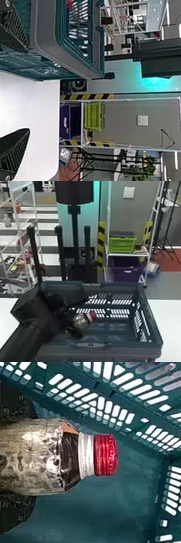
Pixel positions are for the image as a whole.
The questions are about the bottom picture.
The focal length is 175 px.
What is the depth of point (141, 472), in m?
0.366
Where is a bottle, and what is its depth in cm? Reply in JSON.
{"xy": [26, 456], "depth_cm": 13.5}
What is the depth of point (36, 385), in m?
0.281
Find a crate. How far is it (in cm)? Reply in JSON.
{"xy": [122, 510], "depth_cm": 33.8}
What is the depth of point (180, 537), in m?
0.287
